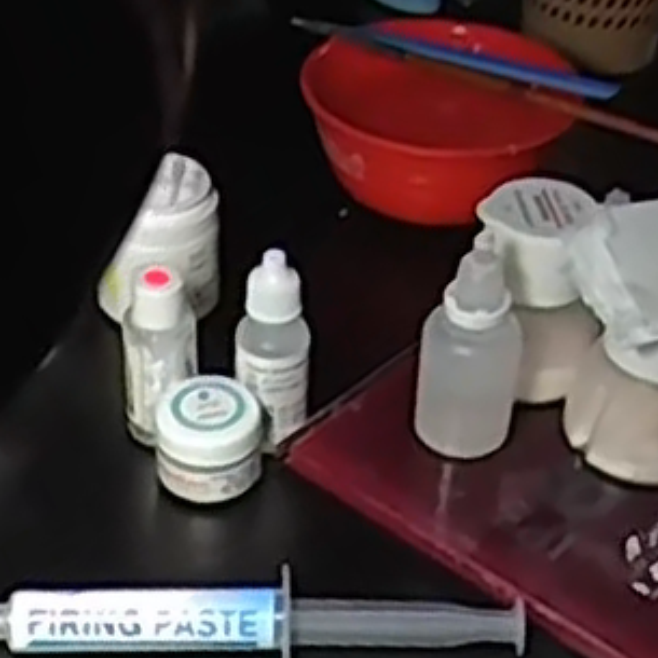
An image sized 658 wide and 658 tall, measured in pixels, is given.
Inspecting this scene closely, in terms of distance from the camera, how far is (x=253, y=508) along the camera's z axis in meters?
0.453

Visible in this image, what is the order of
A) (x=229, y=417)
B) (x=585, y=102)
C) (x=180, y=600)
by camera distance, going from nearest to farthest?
1. (x=180, y=600)
2. (x=229, y=417)
3. (x=585, y=102)

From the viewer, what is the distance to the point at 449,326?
427 millimetres

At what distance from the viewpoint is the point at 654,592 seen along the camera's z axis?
0.406 meters

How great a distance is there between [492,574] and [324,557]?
75 mm

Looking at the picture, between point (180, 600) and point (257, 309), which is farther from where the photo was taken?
point (257, 309)

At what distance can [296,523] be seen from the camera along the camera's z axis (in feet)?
1.511

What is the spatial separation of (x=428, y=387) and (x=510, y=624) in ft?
0.275

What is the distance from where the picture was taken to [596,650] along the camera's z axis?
39.3cm

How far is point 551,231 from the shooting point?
0.442 m

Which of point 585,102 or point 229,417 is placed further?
point 585,102

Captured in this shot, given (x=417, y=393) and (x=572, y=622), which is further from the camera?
(x=417, y=393)

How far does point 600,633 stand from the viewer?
1.295ft

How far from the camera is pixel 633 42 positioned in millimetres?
690

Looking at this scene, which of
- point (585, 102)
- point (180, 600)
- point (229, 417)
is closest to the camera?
point (180, 600)

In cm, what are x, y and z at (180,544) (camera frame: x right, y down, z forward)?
(-4.7, 6.9, 44.8)

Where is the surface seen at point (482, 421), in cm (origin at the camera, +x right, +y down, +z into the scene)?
(4.9, 2.9, 44.5)

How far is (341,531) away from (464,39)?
0.222 meters

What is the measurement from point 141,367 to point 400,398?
84mm

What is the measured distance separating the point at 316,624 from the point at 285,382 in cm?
8.3

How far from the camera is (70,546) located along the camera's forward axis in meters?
0.450

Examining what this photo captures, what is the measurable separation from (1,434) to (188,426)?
88 mm

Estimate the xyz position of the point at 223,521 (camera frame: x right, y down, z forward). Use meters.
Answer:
(-0.034, 0.061, 0.449)
